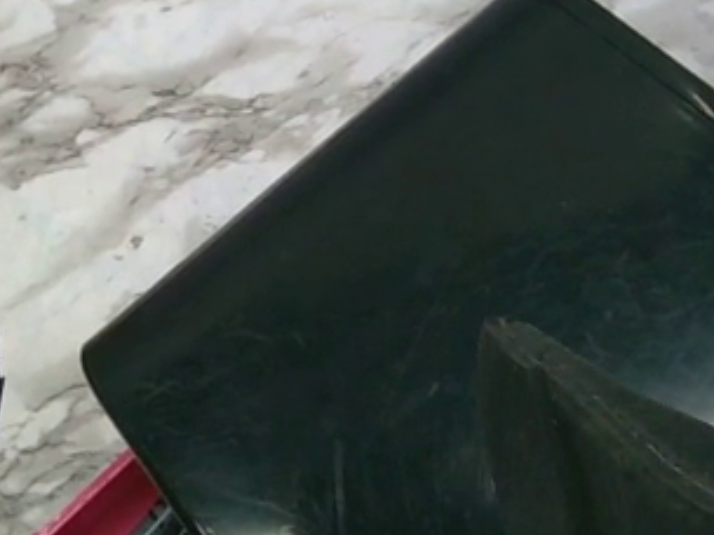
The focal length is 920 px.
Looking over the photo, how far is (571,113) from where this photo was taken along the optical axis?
0.27 m

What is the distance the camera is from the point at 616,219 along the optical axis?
0.26m

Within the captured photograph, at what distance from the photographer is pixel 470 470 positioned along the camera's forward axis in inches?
9.47

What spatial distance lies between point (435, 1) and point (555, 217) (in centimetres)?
28.6

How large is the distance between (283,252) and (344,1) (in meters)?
0.29

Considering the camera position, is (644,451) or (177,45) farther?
(177,45)

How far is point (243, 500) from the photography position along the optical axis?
248mm

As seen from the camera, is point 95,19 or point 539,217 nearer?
point 539,217

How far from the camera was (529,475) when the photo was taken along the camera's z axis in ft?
0.41

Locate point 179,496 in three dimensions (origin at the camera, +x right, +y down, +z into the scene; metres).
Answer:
(-0.049, 0.063, 0.252)

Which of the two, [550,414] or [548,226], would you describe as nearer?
[550,414]

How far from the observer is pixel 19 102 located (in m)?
0.54

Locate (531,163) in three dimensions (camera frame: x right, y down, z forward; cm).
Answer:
(4.9, -3.0, 26.7)

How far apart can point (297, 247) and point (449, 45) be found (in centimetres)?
8.4

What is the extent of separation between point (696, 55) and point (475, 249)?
271mm

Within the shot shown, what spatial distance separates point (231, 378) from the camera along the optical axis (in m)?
0.26

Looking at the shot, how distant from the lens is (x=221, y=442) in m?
0.26

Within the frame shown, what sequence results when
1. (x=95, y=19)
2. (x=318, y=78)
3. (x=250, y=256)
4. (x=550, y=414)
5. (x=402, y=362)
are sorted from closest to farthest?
(x=550, y=414), (x=402, y=362), (x=250, y=256), (x=318, y=78), (x=95, y=19)

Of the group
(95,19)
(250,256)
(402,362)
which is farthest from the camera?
(95,19)

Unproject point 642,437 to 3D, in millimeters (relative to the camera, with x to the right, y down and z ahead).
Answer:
(29, 17, 98)

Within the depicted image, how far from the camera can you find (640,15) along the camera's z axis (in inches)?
19.10

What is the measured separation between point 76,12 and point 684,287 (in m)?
0.44

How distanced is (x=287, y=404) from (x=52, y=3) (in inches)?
16.13
